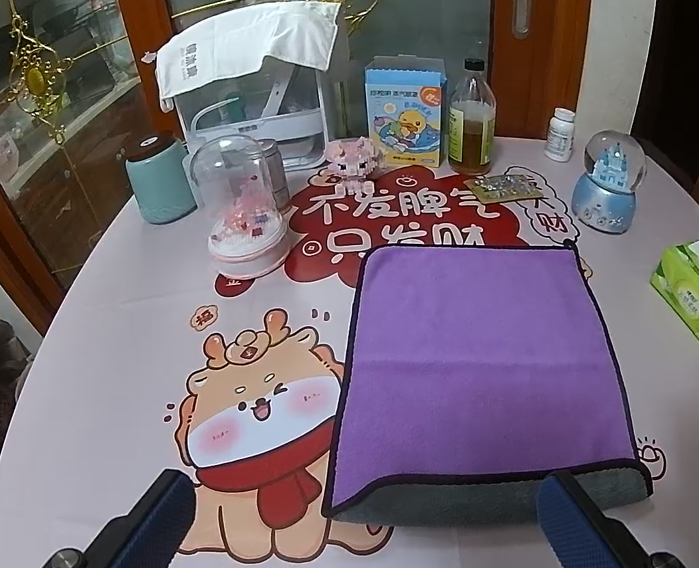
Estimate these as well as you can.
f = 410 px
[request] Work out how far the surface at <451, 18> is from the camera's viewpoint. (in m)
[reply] 0.653 m.
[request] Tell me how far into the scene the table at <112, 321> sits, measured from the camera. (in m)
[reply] 0.487 m.
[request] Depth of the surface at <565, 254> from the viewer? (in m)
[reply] 0.488 m.
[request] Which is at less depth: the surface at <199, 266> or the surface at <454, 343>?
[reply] The surface at <454, 343>.
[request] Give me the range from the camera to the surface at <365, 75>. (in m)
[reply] 0.597 m.
